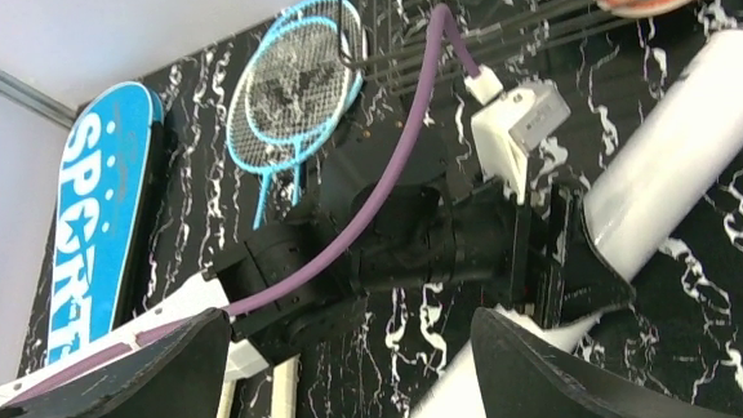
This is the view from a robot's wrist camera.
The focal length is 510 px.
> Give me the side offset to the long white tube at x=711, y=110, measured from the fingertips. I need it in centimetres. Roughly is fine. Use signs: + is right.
26
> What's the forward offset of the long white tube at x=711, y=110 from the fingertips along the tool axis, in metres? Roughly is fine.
0.23
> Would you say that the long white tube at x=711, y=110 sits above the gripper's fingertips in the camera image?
yes
